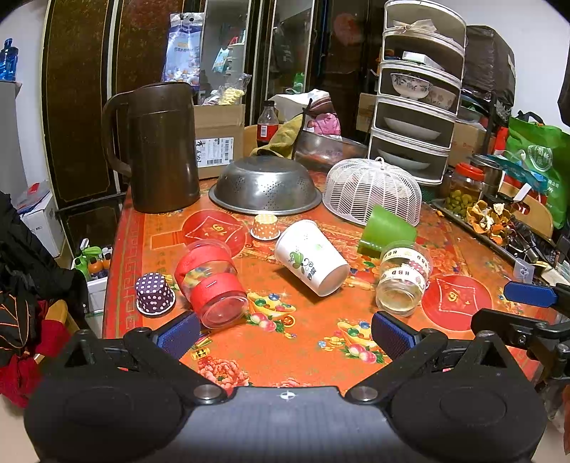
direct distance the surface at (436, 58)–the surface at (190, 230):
70.7 centimetres
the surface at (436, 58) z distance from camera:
44.8 centimetres
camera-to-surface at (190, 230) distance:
44.4 centimetres
